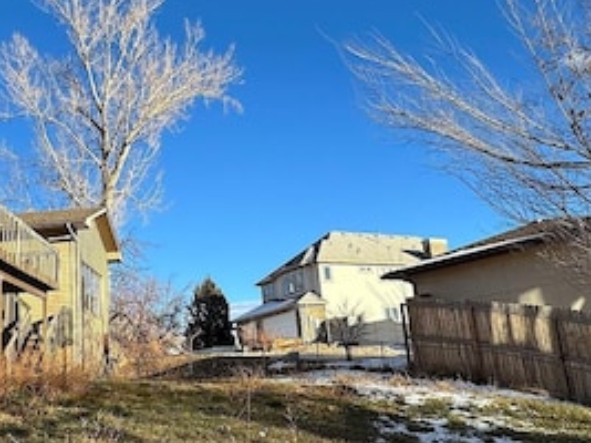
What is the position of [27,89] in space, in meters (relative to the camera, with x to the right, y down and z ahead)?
(-9.65, -4.69, 23.54)

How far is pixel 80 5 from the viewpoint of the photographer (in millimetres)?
23630

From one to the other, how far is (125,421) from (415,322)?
30.5 feet

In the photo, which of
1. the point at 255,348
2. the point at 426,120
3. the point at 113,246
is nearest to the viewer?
the point at 426,120

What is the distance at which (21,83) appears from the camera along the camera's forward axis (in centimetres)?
2352

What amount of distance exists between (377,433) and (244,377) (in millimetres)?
6114

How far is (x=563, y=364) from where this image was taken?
43.9 ft

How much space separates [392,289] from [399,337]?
746cm

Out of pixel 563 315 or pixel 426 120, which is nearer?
pixel 426 120

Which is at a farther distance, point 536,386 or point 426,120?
point 536,386

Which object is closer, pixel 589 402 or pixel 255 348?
pixel 589 402

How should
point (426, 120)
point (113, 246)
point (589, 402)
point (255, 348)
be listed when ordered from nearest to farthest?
point (426, 120) < point (589, 402) < point (113, 246) < point (255, 348)

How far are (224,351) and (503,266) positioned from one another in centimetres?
1857

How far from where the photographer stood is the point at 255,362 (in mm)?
21116

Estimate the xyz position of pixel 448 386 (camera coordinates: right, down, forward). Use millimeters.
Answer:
(2934, 3231, 13149)

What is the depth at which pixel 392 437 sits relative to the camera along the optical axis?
8637 mm

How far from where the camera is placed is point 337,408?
10134mm

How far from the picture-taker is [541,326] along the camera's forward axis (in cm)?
1389

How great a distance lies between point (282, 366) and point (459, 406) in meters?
8.35

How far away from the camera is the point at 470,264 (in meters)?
18.7

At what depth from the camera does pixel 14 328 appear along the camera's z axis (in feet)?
51.9

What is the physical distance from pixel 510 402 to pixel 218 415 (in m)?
5.40

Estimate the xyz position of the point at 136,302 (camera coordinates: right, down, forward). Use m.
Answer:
(-7.87, 4.00, 32.25)
